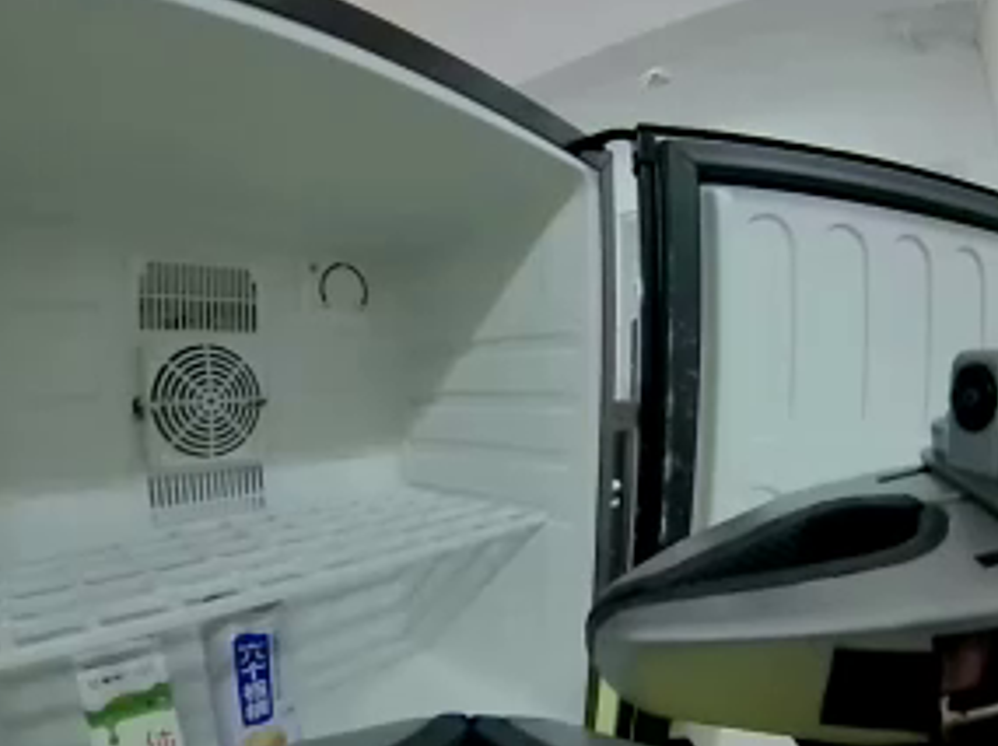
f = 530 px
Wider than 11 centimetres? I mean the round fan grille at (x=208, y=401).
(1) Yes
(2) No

2

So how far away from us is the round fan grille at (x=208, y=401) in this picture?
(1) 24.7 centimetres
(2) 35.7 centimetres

2

